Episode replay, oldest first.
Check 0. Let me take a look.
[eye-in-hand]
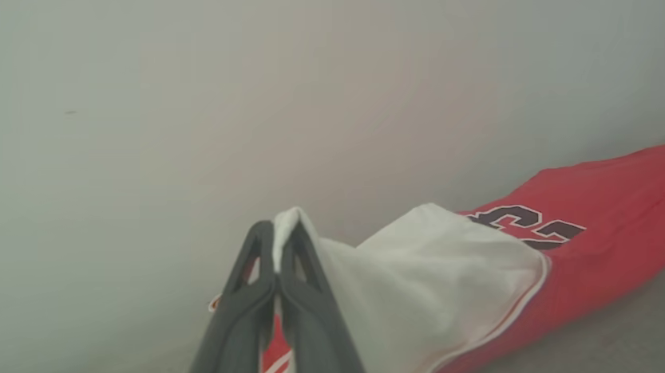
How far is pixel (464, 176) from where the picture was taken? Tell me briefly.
The range from the camera to pixel (464, 176) is 54.3 cm.
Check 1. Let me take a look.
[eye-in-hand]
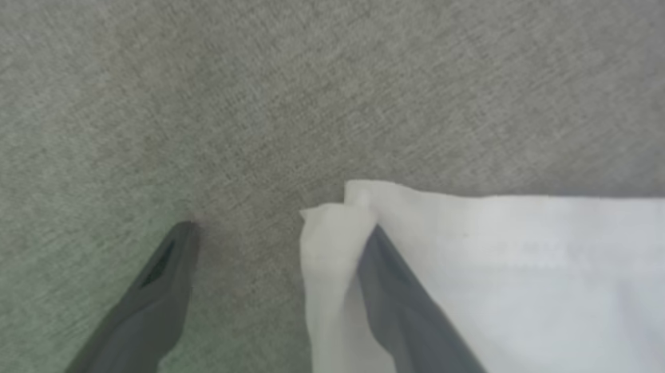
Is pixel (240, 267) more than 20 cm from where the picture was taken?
no
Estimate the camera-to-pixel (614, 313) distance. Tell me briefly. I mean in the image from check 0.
The z-distance from the camera to pixel (614, 313) is 24.1 cm.
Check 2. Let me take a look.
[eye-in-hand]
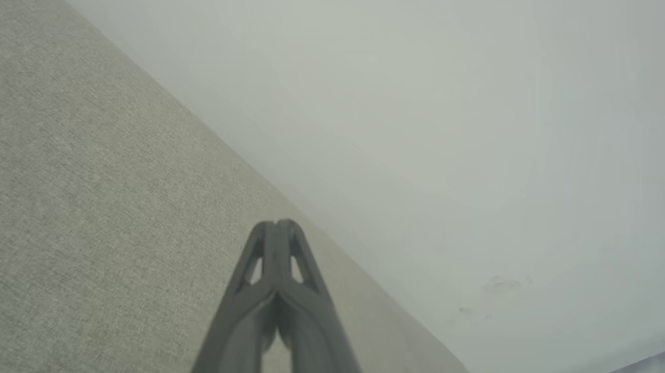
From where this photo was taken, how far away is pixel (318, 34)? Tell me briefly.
The camera is separated from pixel (318, 34) by 57.0 cm.
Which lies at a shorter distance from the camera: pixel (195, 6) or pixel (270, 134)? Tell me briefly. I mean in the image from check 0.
The nearer to the camera, of pixel (195, 6) and pixel (270, 134), is pixel (195, 6).
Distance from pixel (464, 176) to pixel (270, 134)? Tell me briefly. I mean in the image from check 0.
The distance of pixel (270, 134) from pixel (464, 176) is about 27.3 cm.
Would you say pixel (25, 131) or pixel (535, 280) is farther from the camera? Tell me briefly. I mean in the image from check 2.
Between pixel (535, 280) and pixel (25, 131), the one that lies farther from the camera is pixel (535, 280).
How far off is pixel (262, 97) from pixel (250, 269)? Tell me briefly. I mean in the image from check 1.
Pixel (250, 269) and pixel (262, 97) are 4.2 cm apart.
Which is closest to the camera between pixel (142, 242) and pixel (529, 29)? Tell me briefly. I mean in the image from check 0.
In the comparison between pixel (142, 242) and pixel (529, 29), the closer to the camera is pixel (142, 242).
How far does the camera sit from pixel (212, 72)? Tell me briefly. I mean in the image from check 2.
The z-distance from the camera to pixel (212, 72) is 58.4 cm.
